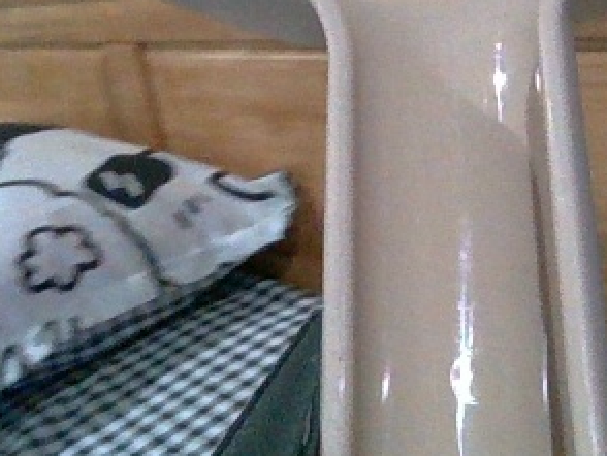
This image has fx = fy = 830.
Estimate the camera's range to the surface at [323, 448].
7.5cm from the camera.
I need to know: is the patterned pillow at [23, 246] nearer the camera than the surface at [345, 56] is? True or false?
false
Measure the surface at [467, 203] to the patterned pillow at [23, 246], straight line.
Straight line: 66.4cm.
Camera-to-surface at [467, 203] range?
Estimated at 9.6cm.
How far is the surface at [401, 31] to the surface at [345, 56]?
It comes to 1.5cm.
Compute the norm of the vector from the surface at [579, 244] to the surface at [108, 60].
My estimate is 91.4cm.
